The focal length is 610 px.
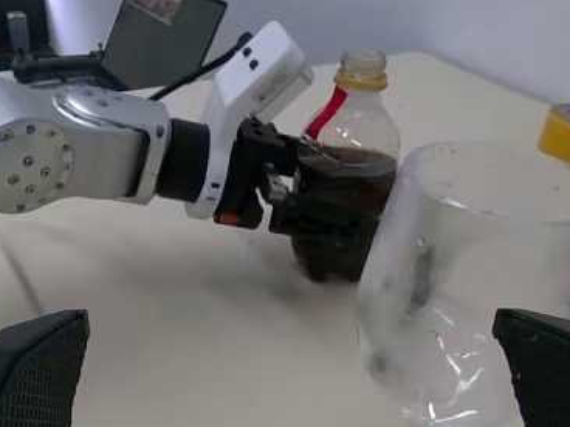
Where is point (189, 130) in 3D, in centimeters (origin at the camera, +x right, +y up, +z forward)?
(-5.5, 4.7, 35.4)

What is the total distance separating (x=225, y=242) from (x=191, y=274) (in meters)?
0.05

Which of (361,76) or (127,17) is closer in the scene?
(361,76)

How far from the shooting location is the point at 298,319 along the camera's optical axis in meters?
0.39

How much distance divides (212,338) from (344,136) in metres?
0.15

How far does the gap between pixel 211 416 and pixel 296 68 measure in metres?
0.19

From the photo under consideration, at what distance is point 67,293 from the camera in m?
0.38

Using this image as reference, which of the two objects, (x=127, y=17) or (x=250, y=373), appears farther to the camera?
(x=127, y=17)

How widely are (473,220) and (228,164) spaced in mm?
204

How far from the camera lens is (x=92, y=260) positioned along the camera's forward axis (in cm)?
41.5

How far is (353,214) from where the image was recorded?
39.7 centimetres

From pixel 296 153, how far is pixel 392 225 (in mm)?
187

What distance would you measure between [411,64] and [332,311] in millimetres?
557

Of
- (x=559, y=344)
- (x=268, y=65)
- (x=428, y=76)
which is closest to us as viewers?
(x=559, y=344)

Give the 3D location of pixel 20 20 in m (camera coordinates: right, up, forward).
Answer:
(-0.664, 0.486, 1.528)

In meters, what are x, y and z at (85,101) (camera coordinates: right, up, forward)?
(-0.107, 0.060, 0.327)

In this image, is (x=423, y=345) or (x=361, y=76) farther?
(x=361, y=76)

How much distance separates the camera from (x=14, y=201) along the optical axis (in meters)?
0.31

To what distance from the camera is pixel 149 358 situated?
34.5 centimetres

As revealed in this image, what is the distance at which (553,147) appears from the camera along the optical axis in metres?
0.65

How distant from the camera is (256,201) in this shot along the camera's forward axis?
1.251ft

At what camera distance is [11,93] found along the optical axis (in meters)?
0.30

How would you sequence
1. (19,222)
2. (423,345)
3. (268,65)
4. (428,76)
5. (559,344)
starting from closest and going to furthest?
(559,344)
(423,345)
(268,65)
(19,222)
(428,76)
